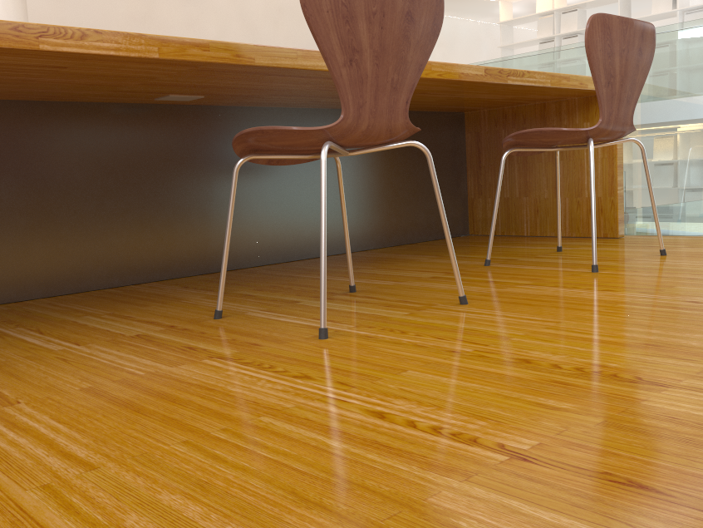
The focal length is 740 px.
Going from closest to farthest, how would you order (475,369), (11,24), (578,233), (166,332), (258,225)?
(475,369), (11,24), (166,332), (258,225), (578,233)

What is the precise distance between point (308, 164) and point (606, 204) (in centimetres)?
117

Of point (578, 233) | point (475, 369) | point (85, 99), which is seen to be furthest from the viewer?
point (578, 233)

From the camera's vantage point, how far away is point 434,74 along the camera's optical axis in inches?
82.8

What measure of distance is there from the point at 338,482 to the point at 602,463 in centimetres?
26

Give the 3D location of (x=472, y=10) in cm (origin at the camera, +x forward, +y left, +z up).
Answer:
(1133, -186, 389)

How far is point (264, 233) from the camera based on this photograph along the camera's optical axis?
262 cm

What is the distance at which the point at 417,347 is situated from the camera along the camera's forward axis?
1248 millimetres

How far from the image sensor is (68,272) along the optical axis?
7.04ft

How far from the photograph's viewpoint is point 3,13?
556cm

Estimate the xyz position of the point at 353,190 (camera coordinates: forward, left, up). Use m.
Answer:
(2.90, -0.01, 0.29)

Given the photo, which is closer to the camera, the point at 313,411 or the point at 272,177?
the point at 313,411

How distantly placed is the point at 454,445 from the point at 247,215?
187cm

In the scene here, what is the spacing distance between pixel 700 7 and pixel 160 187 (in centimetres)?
818

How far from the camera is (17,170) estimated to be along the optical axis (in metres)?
2.03

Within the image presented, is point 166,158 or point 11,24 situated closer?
point 11,24

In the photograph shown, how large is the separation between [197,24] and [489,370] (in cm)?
837

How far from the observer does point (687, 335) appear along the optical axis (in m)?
1.22

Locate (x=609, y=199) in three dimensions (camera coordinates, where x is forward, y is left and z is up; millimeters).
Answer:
(2877, -1003, 252)

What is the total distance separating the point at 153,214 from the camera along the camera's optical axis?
232 centimetres

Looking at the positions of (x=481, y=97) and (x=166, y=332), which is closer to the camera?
(x=166, y=332)

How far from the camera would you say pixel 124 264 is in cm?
226

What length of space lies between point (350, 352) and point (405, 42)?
65cm
